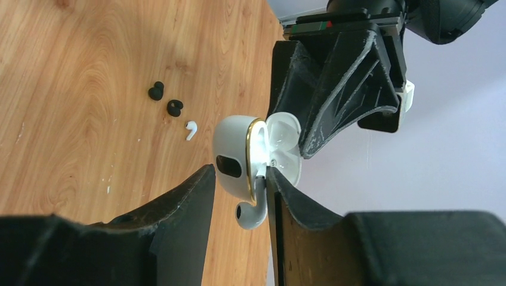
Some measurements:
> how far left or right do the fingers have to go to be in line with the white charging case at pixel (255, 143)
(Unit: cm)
Right: 0.9 cm
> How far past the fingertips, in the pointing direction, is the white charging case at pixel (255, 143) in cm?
0.8 cm
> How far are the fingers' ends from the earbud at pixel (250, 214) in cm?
2.5 cm
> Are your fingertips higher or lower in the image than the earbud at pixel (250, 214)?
Higher
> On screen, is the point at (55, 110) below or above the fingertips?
Above
